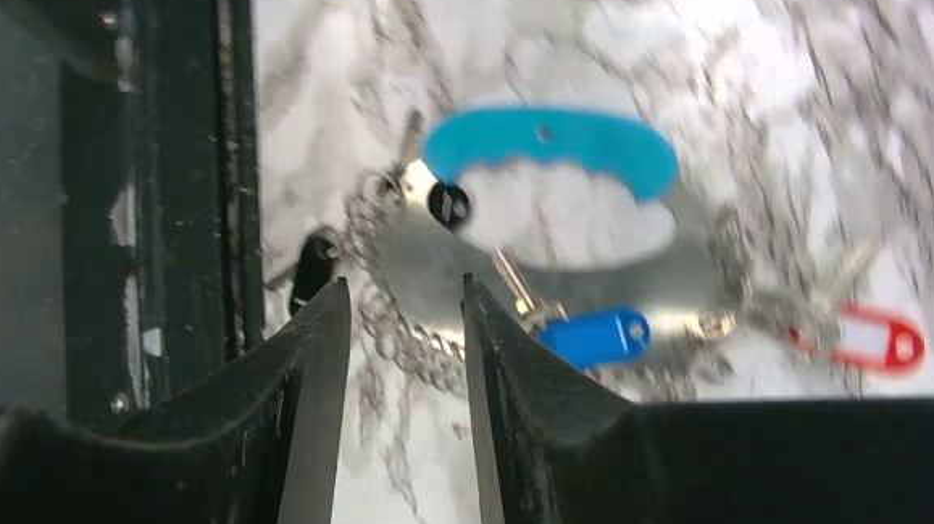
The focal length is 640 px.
**Question:** Scanning the image right to left, which of the red-tagged key near (x=881, y=341) or the black tag near (x=447, y=200) would the arm reach last?
**Answer:** The black tag.

**Question:** After rotating the picture a whole turn, is the red-tagged key near (x=881, y=341) on the left or right of the black tag near (x=447, y=200)?
**Answer:** Right.

